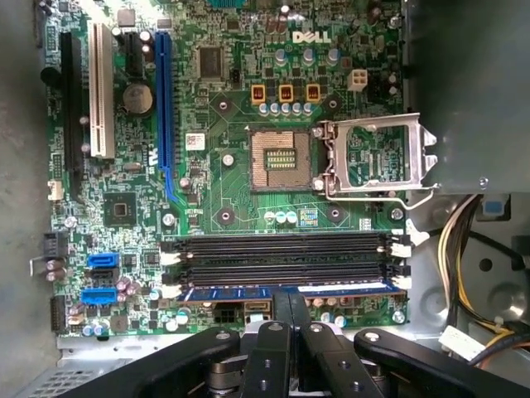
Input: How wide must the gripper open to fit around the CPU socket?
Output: 4.0 cm or so.
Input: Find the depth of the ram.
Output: I'd say 20.2 cm.
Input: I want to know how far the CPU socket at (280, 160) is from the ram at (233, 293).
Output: Approximately 9.2 cm.
